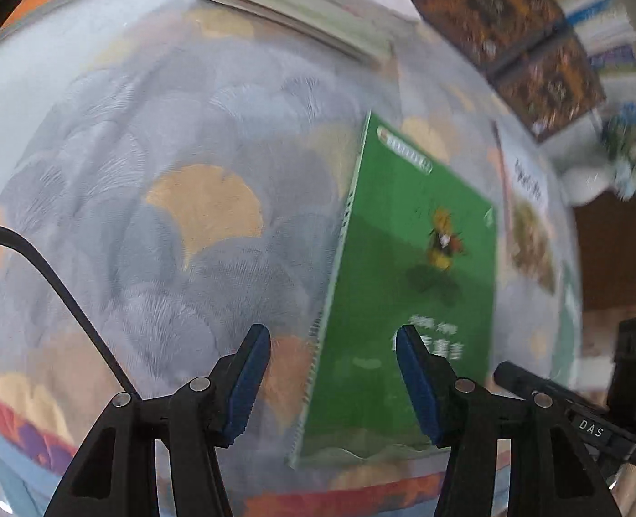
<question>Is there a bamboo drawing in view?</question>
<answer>No.</answer>
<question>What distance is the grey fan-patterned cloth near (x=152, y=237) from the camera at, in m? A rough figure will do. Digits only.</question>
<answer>0.11</answer>
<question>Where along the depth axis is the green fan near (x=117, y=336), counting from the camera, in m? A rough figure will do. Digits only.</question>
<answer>Not in view.</answer>
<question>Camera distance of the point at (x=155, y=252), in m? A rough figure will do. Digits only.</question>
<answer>0.11</answer>
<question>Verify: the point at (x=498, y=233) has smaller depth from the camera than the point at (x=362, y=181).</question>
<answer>No.</answer>
